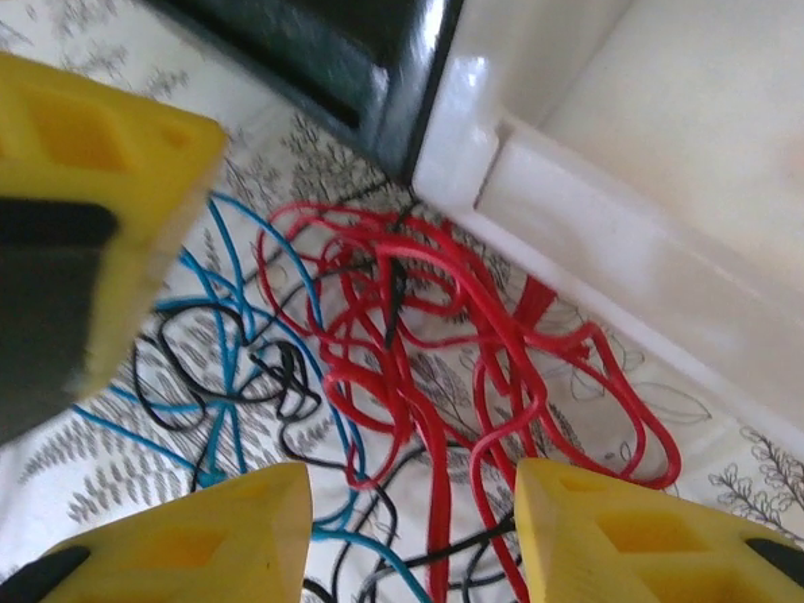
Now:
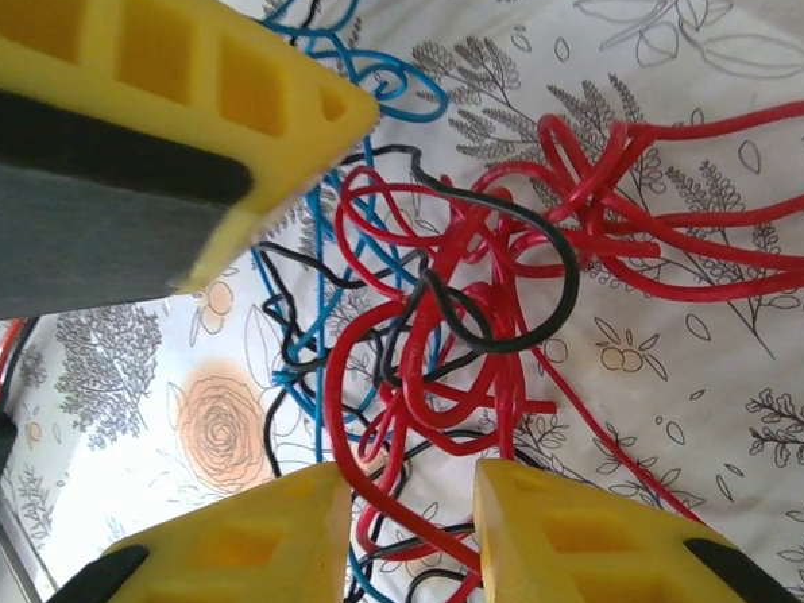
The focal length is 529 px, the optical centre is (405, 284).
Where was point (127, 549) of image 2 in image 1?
on the gripper
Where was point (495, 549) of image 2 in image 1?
on the gripper
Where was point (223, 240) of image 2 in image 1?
moved
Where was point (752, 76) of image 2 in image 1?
[665, 420]
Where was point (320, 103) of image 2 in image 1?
moved
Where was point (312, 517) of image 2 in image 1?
on the gripper
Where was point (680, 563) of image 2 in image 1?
on the gripper
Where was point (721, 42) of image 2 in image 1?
[638, 388]
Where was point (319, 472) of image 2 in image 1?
on the gripper
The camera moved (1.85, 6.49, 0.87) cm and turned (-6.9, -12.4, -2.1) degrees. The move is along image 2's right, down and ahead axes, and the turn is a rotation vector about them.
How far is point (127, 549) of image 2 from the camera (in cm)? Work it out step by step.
In image 1: it moves with the camera, so can't triangulate
Depth by eye: about 6.3 cm
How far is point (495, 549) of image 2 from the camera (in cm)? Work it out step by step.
In image 1: it moves with the camera, so can't triangulate
Depth by eye: about 7.5 cm
